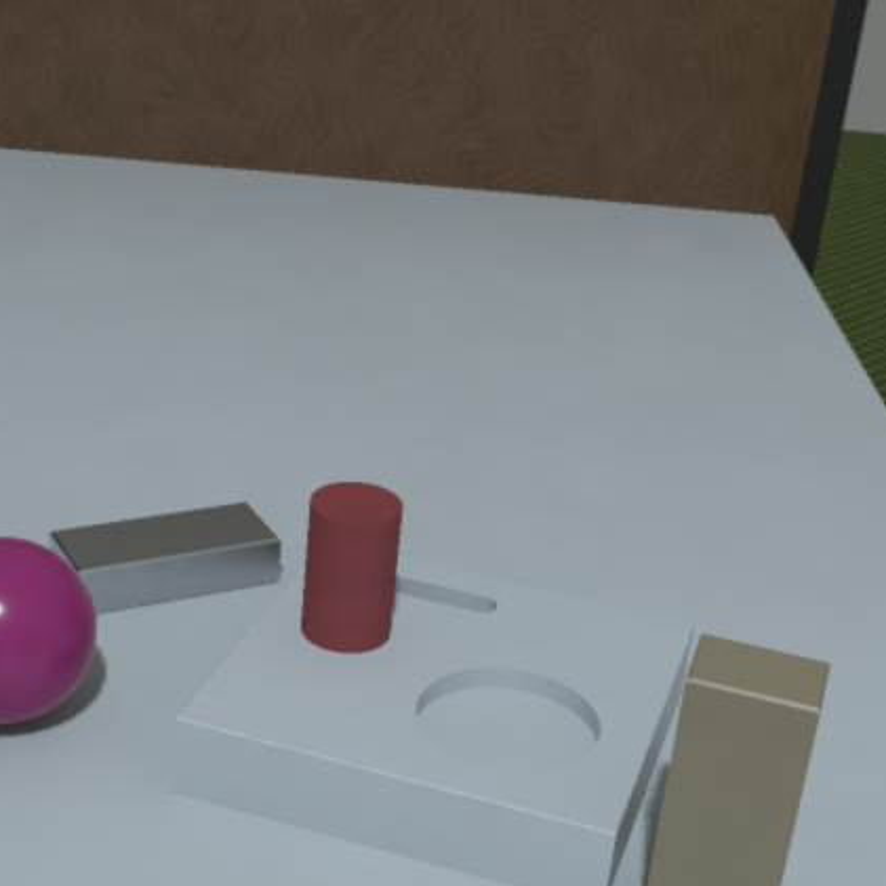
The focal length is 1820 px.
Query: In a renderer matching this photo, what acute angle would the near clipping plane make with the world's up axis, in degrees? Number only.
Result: 25
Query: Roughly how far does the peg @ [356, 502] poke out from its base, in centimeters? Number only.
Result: 4
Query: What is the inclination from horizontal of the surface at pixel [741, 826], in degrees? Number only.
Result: 90
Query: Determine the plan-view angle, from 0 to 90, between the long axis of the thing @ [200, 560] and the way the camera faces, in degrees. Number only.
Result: 59
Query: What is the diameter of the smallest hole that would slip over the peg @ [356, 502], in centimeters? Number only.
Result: 3
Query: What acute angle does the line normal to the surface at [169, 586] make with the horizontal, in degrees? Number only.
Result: 0
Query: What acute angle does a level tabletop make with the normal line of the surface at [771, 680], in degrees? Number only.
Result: 90
